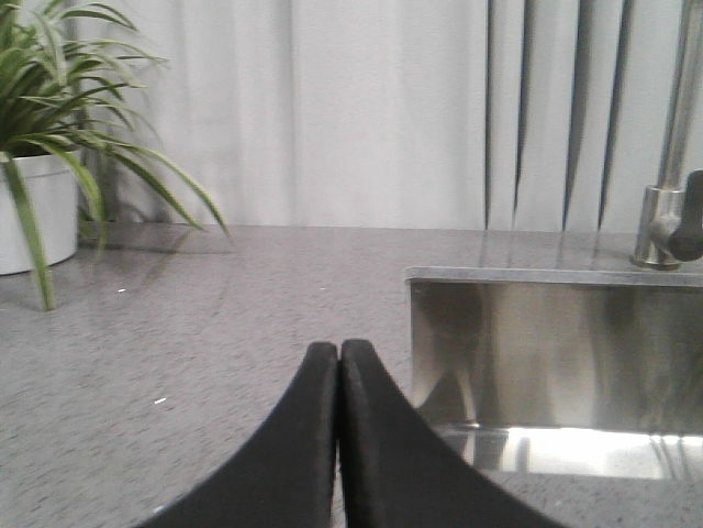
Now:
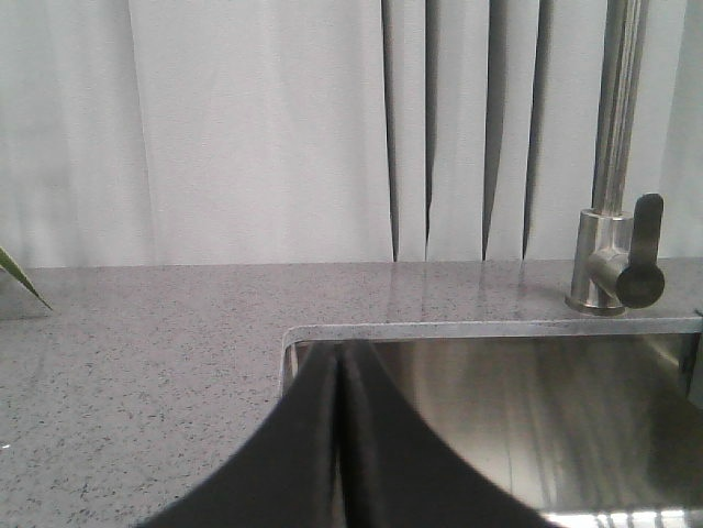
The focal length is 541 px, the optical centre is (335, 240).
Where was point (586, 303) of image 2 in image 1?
[646, 260]
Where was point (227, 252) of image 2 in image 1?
[351, 217]
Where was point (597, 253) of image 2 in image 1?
[657, 219]
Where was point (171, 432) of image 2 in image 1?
[340, 314]
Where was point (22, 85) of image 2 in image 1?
[209, 86]
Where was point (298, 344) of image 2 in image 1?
[411, 280]
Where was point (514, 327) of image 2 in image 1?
[585, 276]
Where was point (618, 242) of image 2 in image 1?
[676, 210]
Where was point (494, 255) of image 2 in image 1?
[573, 227]
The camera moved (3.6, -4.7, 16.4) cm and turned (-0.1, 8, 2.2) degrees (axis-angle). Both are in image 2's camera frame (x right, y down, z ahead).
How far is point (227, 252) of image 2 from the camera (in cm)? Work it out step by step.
Match in image 1: (351, 217)
Lens distortion: small
Without the rotation = (351, 217) rotated by (0.1, -8, -2.2) degrees = (274, 217)
Disparity in x = 274 − 227 = 47 px
Pixels from centre = 274 − 335 = -61 px
Depth = (focal length × move right − pixels from centre × move ahead) ÷ disparity = (541 × 3.6 − (-61) × 16.4) ÷ 47 = (1947.6 − (-1000.4)) ÷ 47 = 2948 ÷ 47 = 62.7 cm
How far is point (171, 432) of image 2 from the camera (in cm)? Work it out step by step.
Match in image 1: (340, 314)
Lens distortion: small
Without the rotation = (340, 314) rotated by (0.1, -8, -2.2) degrees = (267, 315)
Disparity in y = 315 − 432 = -117 px
Pixels from centre = 315 − 240 = 75 px
Depth = (focal length × move down − pixels from centre × move ahead) ÷ disparity = (541 × (-4.7) − 75 × 16.4) ÷ (-117) = (-2542.7 − 1230) ÷ (-117) = -3772.7 ÷ (-117) = 32.2 cm
